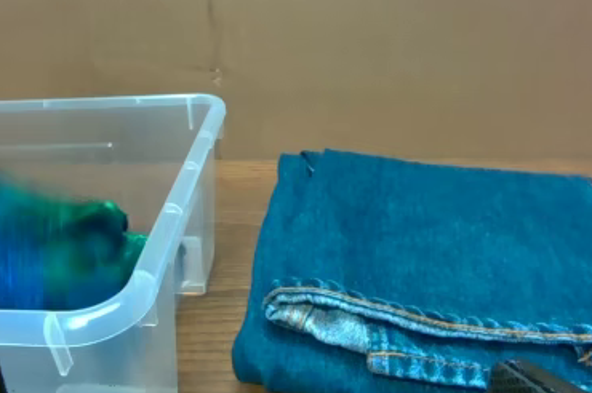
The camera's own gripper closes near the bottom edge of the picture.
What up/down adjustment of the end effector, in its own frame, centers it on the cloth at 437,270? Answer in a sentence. The up/down move of the end effector in its own frame that lines it up with the cloth at 437,270 is 115 mm down.
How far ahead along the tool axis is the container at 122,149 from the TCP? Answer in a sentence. That'd be 344 mm.
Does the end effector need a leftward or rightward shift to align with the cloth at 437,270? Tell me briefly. Should be right.
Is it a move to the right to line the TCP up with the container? No.
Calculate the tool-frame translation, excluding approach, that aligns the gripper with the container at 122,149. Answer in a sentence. Move 105 mm to the left and 77 mm down.
